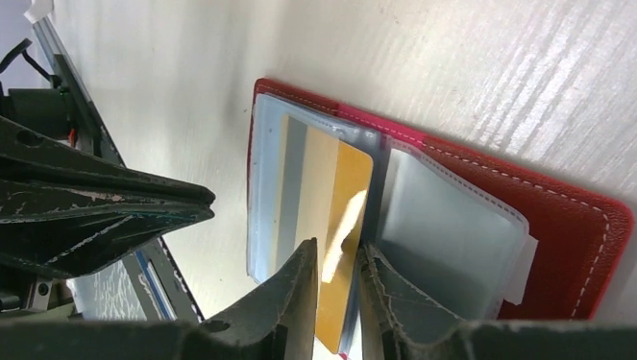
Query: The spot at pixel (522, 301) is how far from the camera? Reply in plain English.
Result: Close to 4.2 inches.
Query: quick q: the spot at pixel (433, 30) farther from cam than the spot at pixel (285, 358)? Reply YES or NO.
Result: YES.
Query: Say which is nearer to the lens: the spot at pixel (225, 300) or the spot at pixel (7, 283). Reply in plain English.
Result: The spot at pixel (7, 283) is closest.
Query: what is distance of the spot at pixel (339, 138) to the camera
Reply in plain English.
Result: About 5.8 inches from the camera.
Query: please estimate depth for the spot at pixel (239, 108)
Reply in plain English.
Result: It's roughly 8.7 inches from the lens.
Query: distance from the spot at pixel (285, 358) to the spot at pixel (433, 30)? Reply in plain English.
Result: About 4.0 inches apart.
